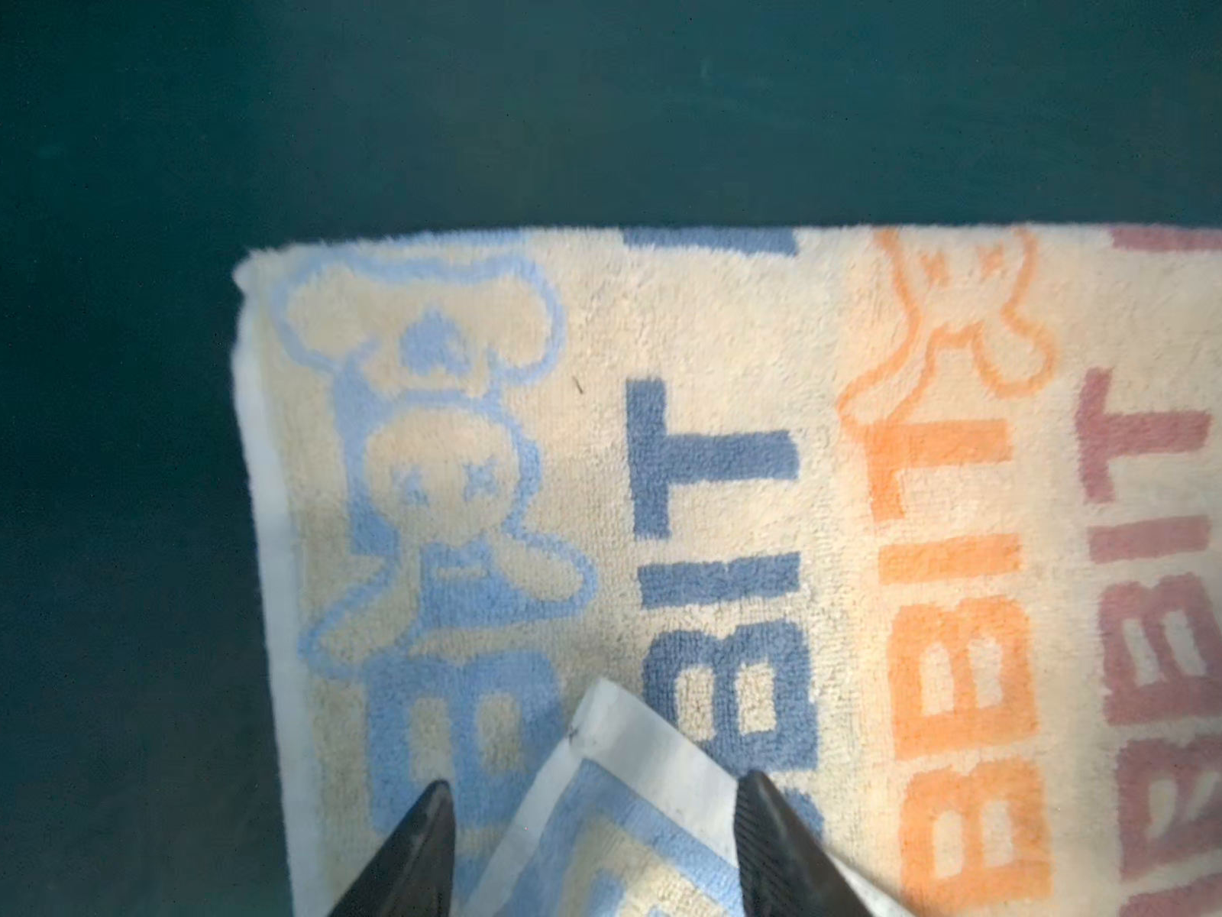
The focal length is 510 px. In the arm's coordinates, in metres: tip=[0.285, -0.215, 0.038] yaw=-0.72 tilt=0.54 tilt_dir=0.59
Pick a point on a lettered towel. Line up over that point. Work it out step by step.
Lettered towel: at (854, 485)
Where the gripper would land: (570, 744)
Offset right in the picture ≈ 0.072 m
Offset up in the picture ≈ 0.057 m
Picture right, in the arm's axes = (cos(yaw), sin(yaw)) = (cos(-0.72), sin(-0.72)) = (0.752, -0.659)
Picture up, in the arm's axes = (-sin(yaw), cos(yaw)) = (0.659, 0.752)
Move = offset right × picture right + offset up × picture up = 0.072 × (0.752, -0.659) + 0.057 × (0.659, 0.752) = (0.092, -0.005) m
Target = tip + move = (0.285, -0.215) + (0.092, -0.005) = (0.377, -0.220) m
Length of the move = √(0.092² + (-0.005)²) = 0.092 m
Lined up before the move (within 0.02 m)? 0.092 ≥ 0.02, so no
